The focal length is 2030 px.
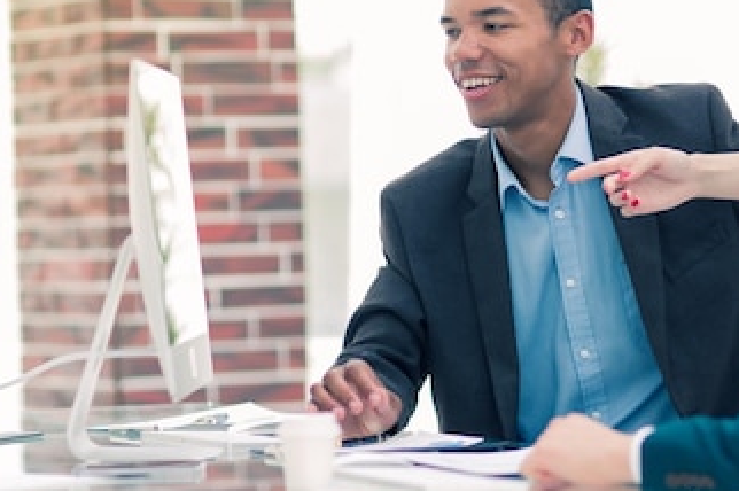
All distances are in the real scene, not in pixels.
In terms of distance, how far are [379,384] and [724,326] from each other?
0.52m

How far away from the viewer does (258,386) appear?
5014mm

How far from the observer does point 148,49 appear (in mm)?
4945

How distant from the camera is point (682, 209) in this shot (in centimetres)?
294

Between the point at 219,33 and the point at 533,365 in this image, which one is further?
the point at 219,33

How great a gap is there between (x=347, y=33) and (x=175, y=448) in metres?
5.19

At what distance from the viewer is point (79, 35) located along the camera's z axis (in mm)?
5002

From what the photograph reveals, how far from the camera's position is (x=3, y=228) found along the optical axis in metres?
6.13

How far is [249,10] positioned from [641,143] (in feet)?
7.12

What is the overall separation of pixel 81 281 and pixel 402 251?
214cm

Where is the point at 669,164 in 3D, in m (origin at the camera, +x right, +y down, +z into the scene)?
(0.40, -0.11, 2.70)

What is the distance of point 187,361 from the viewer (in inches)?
92.5

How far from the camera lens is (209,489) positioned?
2.13 metres

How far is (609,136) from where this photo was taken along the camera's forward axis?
3000 millimetres

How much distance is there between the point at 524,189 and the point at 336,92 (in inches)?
183

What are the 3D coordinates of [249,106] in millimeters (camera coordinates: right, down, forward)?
(-296, -342, 5029)

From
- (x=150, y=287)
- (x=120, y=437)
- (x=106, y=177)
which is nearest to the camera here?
(x=150, y=287)

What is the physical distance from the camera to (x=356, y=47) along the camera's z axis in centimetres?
765

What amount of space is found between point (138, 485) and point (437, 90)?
5.62 meters

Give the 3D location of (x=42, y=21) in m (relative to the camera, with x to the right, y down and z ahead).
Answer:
(-0.82, -0.56, 5.15)

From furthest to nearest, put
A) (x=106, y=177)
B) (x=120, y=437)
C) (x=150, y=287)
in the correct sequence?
(x=106, y=177) → (x=120, y=437) → (x=150, y=287)

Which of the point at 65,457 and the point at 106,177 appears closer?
the point at 65,457

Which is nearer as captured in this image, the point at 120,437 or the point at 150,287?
the point at 150,287
